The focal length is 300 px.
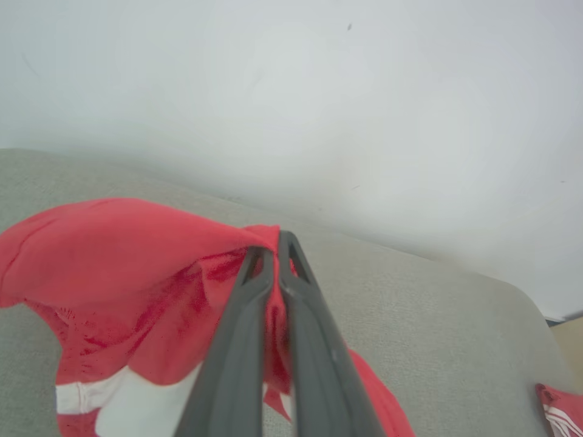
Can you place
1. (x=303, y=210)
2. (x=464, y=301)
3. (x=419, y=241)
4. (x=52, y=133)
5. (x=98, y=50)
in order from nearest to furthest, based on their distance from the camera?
(x=98, y=50)
(x=52, y=133)
(x=464, y=301)
(x=303, y=210)
(x=419, y=241)

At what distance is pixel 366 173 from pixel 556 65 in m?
0.312

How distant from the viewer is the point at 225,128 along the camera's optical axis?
46.2cm

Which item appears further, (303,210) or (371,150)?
(303,210)

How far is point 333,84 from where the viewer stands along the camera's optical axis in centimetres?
43.5

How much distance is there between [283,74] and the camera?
1.362ft

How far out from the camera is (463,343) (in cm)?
44.4

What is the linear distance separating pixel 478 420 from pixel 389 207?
0.395 metres

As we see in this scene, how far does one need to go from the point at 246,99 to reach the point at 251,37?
8.3cm

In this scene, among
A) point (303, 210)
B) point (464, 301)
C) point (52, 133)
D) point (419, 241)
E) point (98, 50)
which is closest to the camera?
point (98, 50)

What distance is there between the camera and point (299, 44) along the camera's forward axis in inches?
15.36

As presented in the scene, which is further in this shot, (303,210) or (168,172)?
(303,210)

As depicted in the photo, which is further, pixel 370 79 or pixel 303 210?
pixel 303 210

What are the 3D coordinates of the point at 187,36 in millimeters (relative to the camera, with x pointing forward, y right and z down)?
(362, -130, -232)

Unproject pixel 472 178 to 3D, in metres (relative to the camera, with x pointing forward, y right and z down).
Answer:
(0.612, 0.361, -0.079)

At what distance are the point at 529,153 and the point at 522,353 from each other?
363 millimetres

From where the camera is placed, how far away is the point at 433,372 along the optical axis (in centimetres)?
41.6

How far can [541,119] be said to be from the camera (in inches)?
20.71

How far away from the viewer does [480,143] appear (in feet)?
1.800

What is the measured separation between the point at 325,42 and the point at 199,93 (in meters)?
0.186

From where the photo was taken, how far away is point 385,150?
535 millimetres

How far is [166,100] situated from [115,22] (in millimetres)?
108

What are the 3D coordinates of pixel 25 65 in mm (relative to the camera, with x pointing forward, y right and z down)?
(352, -355, -206)
